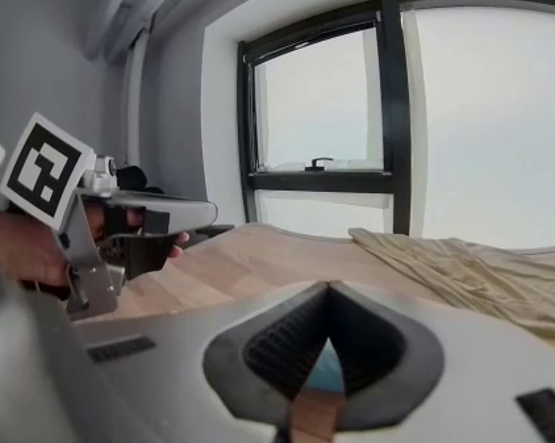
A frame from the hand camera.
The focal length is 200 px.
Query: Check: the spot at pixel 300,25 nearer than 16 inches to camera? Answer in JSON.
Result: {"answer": false}
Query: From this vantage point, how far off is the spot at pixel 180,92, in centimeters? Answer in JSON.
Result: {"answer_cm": 104.1}
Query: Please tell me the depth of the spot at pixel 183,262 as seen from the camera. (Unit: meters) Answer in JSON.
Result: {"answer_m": 0.627}
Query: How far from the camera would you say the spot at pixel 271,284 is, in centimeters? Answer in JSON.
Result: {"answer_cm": 47.4}
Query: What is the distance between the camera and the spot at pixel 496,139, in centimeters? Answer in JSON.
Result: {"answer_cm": 45.9}
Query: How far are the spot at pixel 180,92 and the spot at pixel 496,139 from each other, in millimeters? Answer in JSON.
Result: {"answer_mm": 1692}
